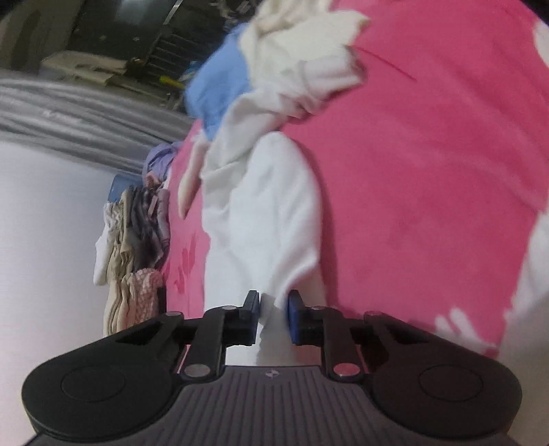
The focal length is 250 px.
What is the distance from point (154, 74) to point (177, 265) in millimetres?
2961

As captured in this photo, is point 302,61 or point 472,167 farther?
point 302,61

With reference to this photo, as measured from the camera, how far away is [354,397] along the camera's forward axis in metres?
0.046

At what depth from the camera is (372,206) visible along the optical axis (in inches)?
6.38

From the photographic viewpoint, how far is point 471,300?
0.095 meters

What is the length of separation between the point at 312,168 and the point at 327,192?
1.30 inches

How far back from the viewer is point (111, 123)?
1.228 meters

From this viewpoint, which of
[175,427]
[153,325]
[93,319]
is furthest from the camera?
[93,319]

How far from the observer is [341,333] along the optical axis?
0.076m

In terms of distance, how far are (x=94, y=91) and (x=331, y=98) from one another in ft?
5.180

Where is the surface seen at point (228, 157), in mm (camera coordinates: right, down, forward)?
(-60, -102, 319)

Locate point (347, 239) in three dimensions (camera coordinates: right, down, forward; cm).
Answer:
(5.1, 0.3, 17.2)

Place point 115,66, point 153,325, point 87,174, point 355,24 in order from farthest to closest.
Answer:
point 115,66, point 87,174, point 355,24, point 153,325

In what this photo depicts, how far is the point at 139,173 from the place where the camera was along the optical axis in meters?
1.543

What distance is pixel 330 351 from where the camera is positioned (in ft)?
0.211

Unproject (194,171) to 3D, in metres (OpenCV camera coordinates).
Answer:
(-0.165, -0.133, 0.496)

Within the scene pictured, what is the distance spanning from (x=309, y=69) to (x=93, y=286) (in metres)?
1.527

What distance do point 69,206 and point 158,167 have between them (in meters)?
0.798

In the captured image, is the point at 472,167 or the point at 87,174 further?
the point at 87,174

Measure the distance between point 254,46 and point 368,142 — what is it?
296mm

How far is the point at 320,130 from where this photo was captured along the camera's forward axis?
0.748 feet

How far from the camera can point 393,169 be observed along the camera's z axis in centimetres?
15.3

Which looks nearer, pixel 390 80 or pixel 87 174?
pixel 390 80
